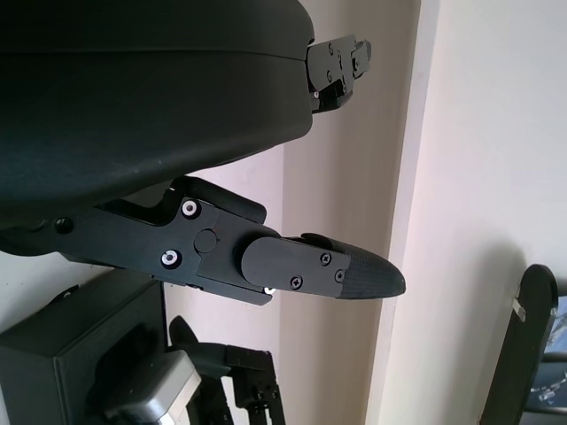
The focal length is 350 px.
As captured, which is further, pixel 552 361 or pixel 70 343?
pixel 552 361

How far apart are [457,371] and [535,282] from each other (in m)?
0.163

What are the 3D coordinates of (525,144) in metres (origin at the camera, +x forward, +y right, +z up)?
(0.401, 0.284, 0.077)

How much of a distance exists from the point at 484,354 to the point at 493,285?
0.106 metres

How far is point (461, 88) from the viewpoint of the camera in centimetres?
38.2

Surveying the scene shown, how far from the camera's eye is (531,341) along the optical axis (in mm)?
418

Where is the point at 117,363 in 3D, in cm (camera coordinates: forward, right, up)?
(12.7, -6.1, -5.6)

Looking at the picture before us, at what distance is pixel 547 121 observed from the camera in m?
0.394

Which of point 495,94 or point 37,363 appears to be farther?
point 495,94

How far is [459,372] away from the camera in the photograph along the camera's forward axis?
48.6 centimetres

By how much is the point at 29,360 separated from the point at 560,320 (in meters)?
0.527

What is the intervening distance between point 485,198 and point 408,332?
20.0 centimetres

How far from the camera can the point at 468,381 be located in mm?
490

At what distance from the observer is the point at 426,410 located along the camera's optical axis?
0.504 meters

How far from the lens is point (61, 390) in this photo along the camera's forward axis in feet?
0.350

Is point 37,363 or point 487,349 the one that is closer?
point 37,363

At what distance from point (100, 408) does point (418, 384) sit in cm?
48.7

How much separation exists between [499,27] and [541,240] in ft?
0.854

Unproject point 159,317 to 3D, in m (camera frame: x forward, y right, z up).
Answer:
(0.150, -0.053, -0.046)

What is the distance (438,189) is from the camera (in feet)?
1.354

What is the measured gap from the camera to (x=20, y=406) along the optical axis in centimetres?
11.4
